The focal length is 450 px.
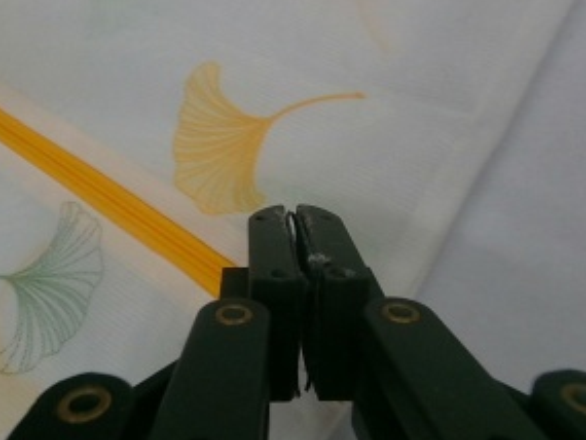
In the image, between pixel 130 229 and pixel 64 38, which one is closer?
pixel 130 229

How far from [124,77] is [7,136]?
0.050m

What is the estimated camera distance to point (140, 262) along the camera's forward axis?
13.2 centimetres

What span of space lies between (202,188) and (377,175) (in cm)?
5.3

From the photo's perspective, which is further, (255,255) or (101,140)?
(101,140)

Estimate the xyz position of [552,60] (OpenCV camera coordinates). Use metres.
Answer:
(0.075, -0.046, 0.135)

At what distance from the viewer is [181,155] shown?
143 millimetres

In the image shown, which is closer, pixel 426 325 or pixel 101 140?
pixel 426 325

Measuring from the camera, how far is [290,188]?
0.134m

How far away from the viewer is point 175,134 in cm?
14.6

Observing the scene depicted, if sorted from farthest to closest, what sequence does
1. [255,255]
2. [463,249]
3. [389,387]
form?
[463,249]
[255,255]
[389,387]

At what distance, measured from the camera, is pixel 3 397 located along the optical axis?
0.408 ft

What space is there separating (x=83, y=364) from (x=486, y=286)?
0.113 metres

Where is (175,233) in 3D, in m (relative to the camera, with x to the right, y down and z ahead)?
(-0.036, 0.004, 0.134)

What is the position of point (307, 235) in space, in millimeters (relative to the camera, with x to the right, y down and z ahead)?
(3, 3, 93)

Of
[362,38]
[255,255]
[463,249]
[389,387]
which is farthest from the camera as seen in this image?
[362,38]

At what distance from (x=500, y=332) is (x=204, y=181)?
0.302 ft

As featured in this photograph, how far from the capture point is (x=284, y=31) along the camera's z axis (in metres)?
0.154

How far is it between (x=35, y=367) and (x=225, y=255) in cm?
6.6

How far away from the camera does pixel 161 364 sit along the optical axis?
0.395 ft

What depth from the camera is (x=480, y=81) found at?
13.6cm

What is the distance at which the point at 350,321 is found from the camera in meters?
0.077
